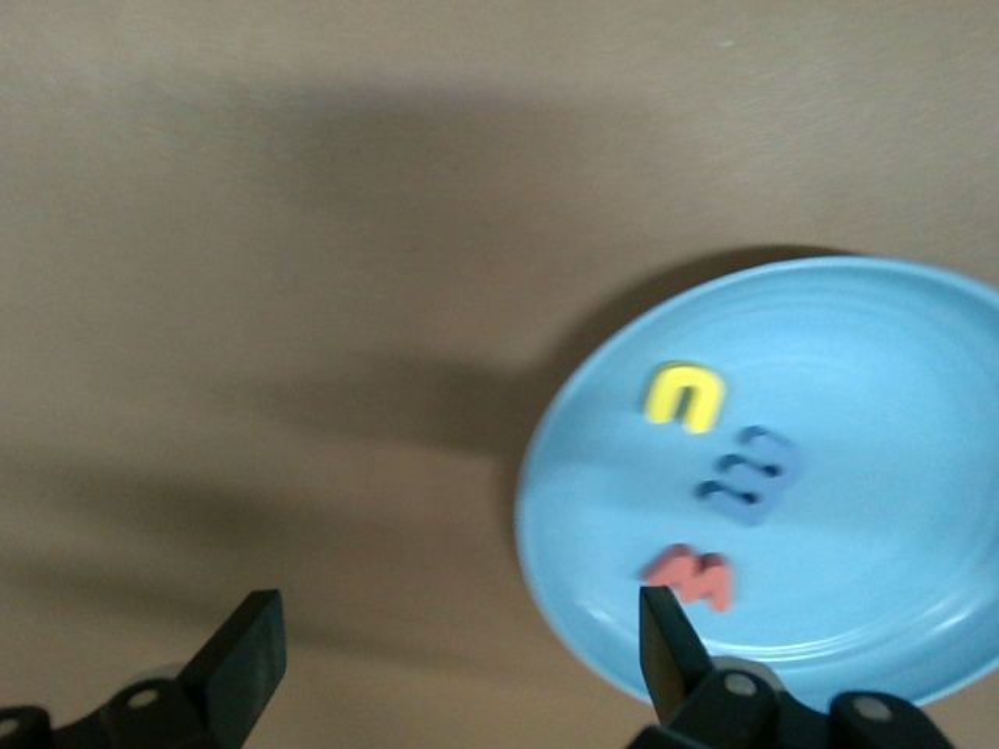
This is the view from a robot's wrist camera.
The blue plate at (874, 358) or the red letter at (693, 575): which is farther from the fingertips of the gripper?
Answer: the blue plate
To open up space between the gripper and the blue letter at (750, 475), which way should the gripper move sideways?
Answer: left
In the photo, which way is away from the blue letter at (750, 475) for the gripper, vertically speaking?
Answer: down
